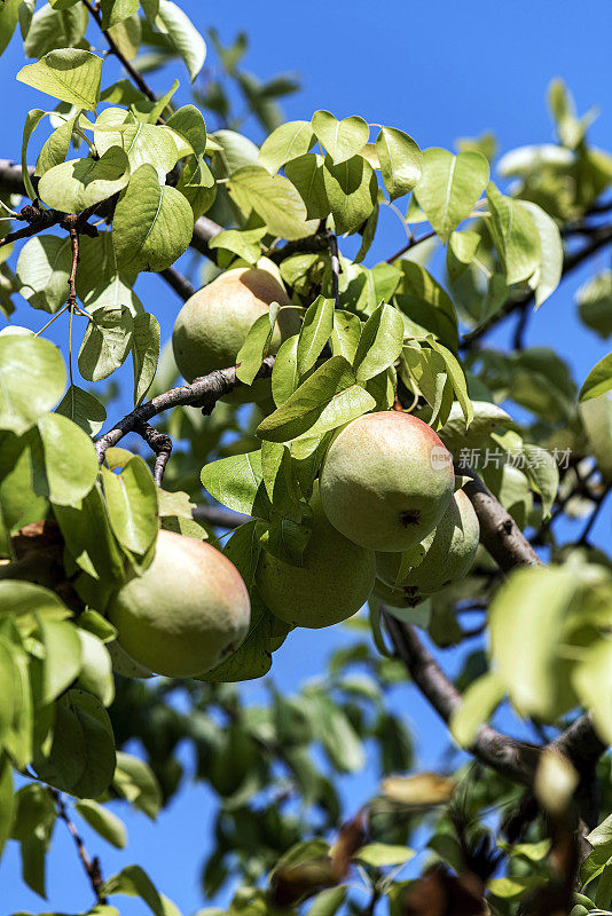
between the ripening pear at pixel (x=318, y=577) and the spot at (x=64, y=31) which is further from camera My answer is the spot at (x=64, y=31).
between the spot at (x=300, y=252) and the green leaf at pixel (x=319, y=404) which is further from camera My answer is the spot at (x=300, y=252).
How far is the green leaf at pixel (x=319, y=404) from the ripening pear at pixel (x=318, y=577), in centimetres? I get 9.4 centimetres.
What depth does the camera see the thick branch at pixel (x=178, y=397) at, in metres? I'd say 0.849 metres.
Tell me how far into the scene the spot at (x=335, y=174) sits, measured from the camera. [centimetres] Depth: 92.4 centimetres.
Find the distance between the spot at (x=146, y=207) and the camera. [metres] Close to 0.829 metres.
